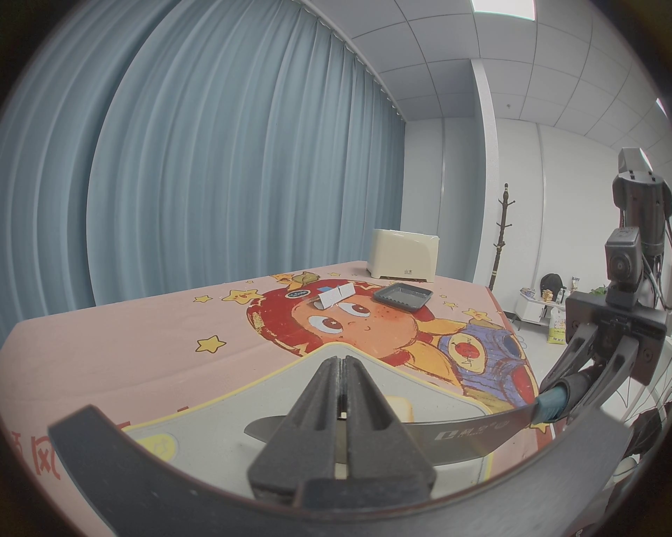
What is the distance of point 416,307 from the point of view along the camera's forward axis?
12.95 inches

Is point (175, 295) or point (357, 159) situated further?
point (357, 159)

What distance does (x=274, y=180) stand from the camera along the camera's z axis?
0.99 meters

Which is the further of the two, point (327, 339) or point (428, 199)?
point (428, 199)

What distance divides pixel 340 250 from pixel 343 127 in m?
1.09

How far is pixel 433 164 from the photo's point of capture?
2.30 meters

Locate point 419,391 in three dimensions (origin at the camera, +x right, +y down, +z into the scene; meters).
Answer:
(0.081, 0.120, 0.146)

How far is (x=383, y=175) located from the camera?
2039 mm

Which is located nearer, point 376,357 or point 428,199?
point 376,357

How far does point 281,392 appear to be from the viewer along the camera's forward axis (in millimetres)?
138

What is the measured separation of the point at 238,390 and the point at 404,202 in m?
3.00

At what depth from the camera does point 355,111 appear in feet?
4.58

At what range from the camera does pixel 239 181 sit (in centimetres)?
81.1

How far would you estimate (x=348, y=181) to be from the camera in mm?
1517

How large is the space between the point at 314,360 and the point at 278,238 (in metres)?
1.01

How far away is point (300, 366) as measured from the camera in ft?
0.57

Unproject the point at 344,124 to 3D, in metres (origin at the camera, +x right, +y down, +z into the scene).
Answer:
(0.079, -1.240, 1.331)

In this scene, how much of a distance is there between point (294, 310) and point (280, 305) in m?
0.03

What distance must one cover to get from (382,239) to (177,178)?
0.88 meters

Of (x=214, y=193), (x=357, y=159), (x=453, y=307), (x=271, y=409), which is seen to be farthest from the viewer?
(x=357, y=159)

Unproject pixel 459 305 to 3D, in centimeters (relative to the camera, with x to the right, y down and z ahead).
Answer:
(29.8, 9.2, 38.4)

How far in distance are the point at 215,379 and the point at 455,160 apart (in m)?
3.15

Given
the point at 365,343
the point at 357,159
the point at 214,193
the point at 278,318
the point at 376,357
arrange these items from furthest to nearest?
the point at 357,159 > the point at 214,193 > the point at 278,318 > the point at 365,343 > the point at 376,357
